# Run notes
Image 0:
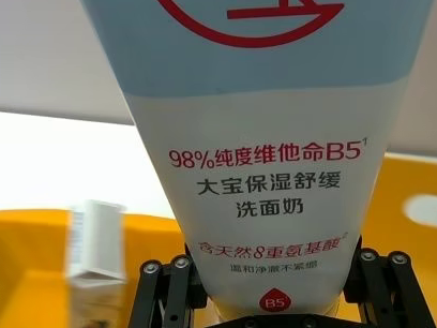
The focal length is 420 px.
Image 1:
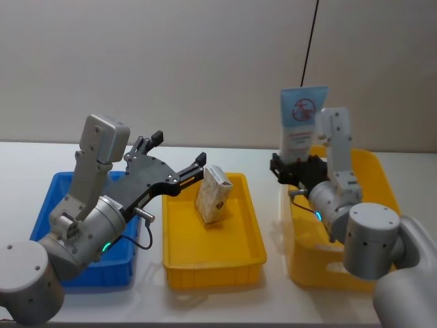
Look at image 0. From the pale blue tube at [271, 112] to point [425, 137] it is 419 mm.
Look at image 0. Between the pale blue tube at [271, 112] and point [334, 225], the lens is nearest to the pale blue tube at [271, 112].
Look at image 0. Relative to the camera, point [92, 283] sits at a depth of 254 mm.
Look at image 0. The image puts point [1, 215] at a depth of 344 mm.
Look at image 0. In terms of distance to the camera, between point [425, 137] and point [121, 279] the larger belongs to point [425, 137].
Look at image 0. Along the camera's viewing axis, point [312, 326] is 117 mm out.
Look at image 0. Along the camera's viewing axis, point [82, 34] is 460 mm out.
